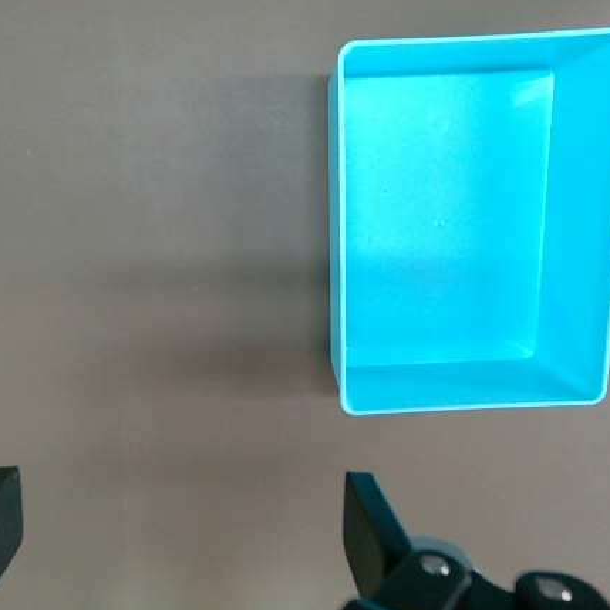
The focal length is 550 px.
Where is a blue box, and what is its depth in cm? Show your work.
Position in the image: (587, 226)
Endpoints: (483, 37), (487, 407)
Apparent size = √((487 - 483)² + (407 - 37)²) = 370 px
Physical size ≈ 32.1 cm
Depth = focal length × physical size / apparent size = 550 × 32.1 / 370 = 47.7 cm
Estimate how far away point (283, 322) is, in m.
0.59
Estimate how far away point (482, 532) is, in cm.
63.4
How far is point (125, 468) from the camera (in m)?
0.62
